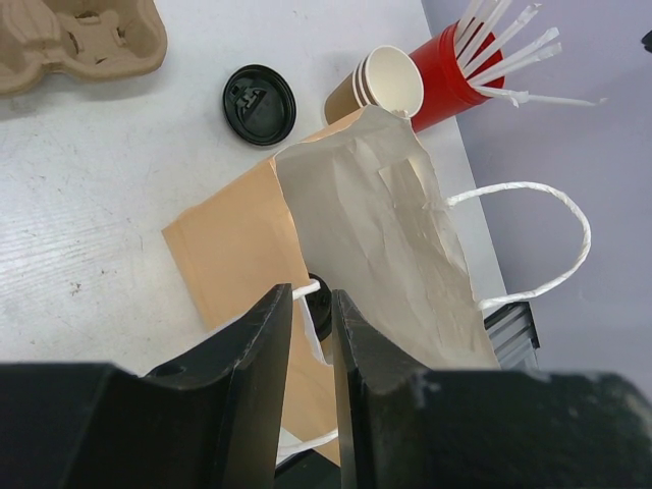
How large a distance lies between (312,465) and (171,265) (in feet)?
0.955

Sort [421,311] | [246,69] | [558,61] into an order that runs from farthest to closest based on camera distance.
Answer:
1. [558,61]
2. [246,69]
3. [421,311]

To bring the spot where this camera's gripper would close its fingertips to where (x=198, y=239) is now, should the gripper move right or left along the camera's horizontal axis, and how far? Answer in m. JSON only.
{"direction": "left", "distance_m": 0.098}

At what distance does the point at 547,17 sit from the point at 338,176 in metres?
0.513

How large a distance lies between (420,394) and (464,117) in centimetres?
80.6

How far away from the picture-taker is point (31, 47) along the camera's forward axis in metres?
0.327

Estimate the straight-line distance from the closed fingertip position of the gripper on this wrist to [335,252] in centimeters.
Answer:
24.2

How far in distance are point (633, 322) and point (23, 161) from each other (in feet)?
2.741

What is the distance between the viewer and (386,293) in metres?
0.356

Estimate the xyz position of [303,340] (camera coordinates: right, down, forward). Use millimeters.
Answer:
(-11, 50, 218)

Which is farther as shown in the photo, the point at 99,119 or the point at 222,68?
the point at 222,68

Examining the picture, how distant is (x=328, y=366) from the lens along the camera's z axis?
0.213 meters

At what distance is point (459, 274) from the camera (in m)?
0.274

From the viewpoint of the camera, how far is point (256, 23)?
1.654 ft

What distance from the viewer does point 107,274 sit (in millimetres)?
386

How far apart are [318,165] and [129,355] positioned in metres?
0.260

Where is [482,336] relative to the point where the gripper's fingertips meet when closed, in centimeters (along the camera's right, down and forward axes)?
(11.5, 4.4, 12.7)

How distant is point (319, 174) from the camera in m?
0.340

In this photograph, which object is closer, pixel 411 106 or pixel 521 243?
pixel 411 106

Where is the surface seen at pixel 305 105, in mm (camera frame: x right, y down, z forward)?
(-25, -191, 532)

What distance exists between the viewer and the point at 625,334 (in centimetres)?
64.5

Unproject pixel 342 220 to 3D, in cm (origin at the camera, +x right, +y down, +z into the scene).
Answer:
(1.7, -2.6, 36.0)

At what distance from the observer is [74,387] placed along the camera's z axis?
0.032 metres

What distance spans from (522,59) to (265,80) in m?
0.327

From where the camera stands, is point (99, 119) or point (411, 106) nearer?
point (99, 119)

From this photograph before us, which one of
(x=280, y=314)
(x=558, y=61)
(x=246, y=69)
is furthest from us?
(x=558, y=61)

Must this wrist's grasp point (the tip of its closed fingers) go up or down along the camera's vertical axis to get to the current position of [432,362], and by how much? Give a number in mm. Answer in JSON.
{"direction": "down", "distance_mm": 76}
